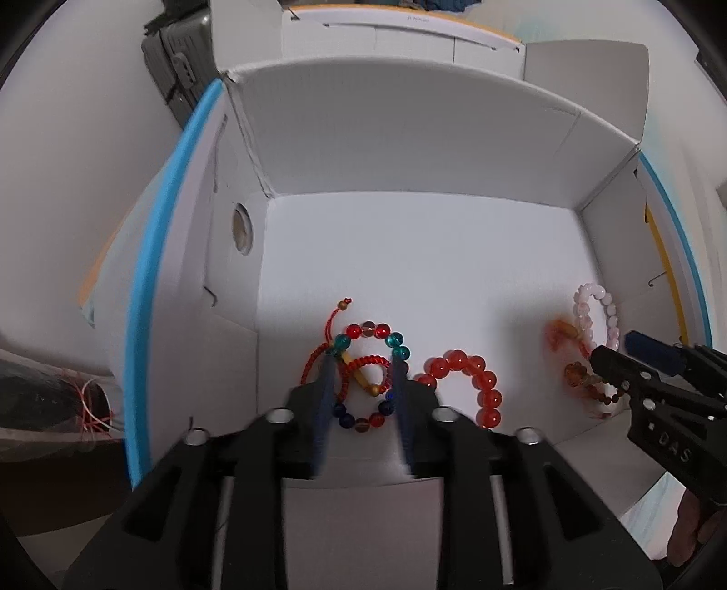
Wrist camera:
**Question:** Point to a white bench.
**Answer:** can't see any white bench

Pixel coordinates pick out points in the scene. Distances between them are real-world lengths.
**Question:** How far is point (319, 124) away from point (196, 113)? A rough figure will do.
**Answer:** about 3 in

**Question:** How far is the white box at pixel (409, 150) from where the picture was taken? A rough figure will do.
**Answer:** about 7 in

